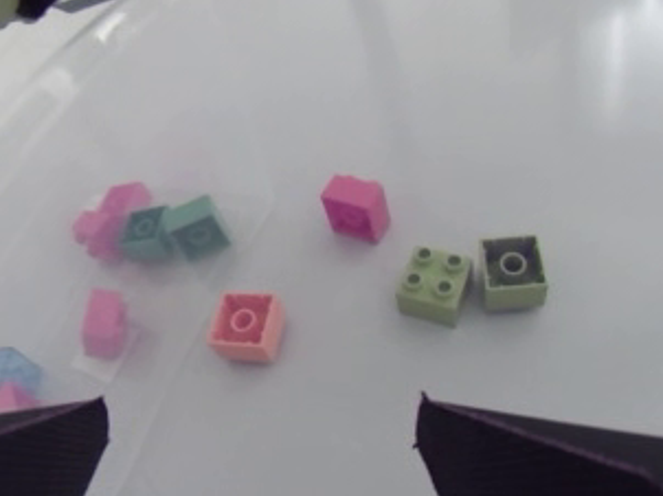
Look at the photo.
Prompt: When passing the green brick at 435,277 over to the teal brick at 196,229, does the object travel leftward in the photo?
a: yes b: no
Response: a: yes

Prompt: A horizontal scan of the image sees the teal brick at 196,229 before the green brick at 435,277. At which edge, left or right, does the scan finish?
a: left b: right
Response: b: right

